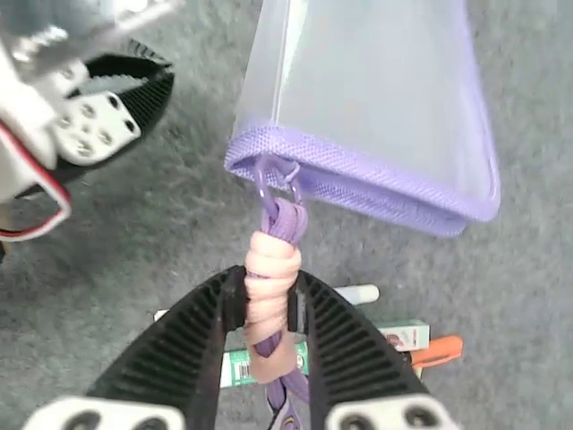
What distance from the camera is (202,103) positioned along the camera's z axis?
0.263m

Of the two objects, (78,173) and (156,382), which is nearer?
(156,382)

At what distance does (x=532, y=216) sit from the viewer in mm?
320

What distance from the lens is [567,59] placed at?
1.078 ft

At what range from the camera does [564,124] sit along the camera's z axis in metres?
0.328

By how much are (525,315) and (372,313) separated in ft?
0.423

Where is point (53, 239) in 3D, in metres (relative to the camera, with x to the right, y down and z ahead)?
(-0.138, 0.017, 0.246)

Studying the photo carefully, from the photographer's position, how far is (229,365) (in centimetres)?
25.2

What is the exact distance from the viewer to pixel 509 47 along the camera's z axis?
0.315 m

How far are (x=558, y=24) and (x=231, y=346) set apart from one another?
0.356 m

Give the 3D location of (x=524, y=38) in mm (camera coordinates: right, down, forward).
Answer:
(190, -135, 319)

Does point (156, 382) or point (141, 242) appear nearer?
point (156, 382)

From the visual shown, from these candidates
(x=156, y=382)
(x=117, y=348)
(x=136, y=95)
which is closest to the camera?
(x=156, y=382)

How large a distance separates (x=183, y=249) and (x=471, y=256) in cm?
21.1

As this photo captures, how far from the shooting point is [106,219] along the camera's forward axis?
25.2cm

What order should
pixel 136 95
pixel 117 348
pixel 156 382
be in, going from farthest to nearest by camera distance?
1. pixel 117 348
2. pixel 136 95
3. pixel 156 382

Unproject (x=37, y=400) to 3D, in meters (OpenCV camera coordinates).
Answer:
(-0.148, 0.115, 0.245)

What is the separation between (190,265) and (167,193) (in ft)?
0.160

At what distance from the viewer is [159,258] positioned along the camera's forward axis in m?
0.259

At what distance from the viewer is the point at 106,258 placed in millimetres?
252

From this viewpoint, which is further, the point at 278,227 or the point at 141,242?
the point at 141,242

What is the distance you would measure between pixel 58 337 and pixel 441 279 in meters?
0.261

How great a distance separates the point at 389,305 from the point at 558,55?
243 millimetres
